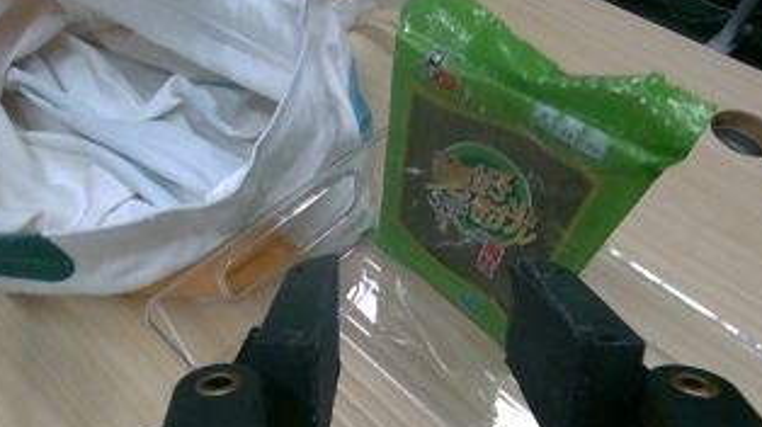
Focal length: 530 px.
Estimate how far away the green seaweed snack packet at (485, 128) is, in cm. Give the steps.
Physical size: about 10.5 cm
Edge pixels: (396, 58), (613, 230)
Apparent size = sqrt((613 - 396)^2 + (230 - 58)^2) = 277 px
Depth = focal length * physical size / apparent size = 530 * 10.5 / 277 = 20.1 cm
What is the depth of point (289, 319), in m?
0.081
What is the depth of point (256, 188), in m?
0.215
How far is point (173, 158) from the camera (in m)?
0.314
